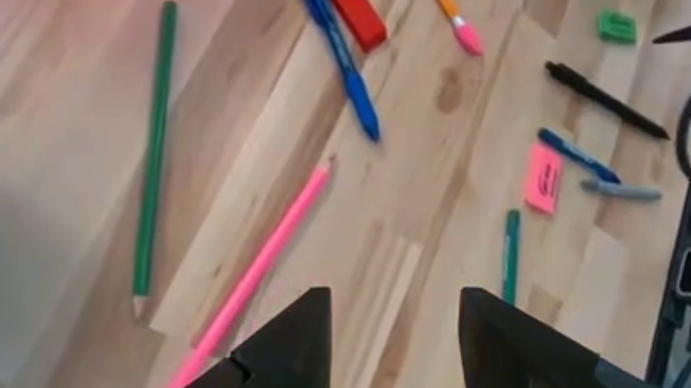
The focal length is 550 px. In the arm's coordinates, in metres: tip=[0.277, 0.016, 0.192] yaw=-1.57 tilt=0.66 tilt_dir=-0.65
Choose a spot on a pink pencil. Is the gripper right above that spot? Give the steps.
Pink pencil: pixel (236, 302)
Going straight down, the gripper lands at: (209, 312)
Gap right in the image: about 0.013 m
Gap up in the image: about 0.006 m
Image right, in the arm's axes = (cos(yaw), sin(yaw)) = (cos(-1.57), sin(-1.57)) = (0.001, -1.000)
Image up, in the arm's axes = (-sin(yaw), cos(yaw)) = (1.000, 0.001)
Move = gap right * image right + gap up * image up = 0.013 * (0.001, -1.000) + 0.006 * (1.000, 0.001) = (0.006, -0.013) m
New position = tip + move = (0.277, 0.016) + (0.006, -0.013) = (0.283, 0.003) m
Length of the move = sqrt(0.006^2 + (-0.013)^2) = 0.014 m
Lined up (within 0.02 m)? 0.014 < 0.02, so yes
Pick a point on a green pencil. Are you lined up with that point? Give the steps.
Green pencil: pixel (168, 27)
Going straight down, the gripper lands at: (209, 312)
Gap right in the image: about -0.032 m
Gap up in the image: about 0.157 m
Image right, in the arm's axes = (cos(yaw), sin(yaw)) = (cos(-1.57), sin(-1.57)) = (0.001, -1.000)
Image up, in the arm's axes = (-sin(yaw), cos(yaw)) = (1.000, 0.001)
Move = gap right * image right + gap up * image up = -0.032 * (0.001, -1.000) + 0.157 * (1.000, 0.001) = (0.157, 0.032) m
New position = tip + move = (0.277, 0.016) + (0.157, 0.032) = (0.434, 0.048) m
Length of the move = sqrt(0.157^2 + 0.032^2) = 0.160 m
Lined up (within 0.02 m)? 0.160 >= 0.02, so no
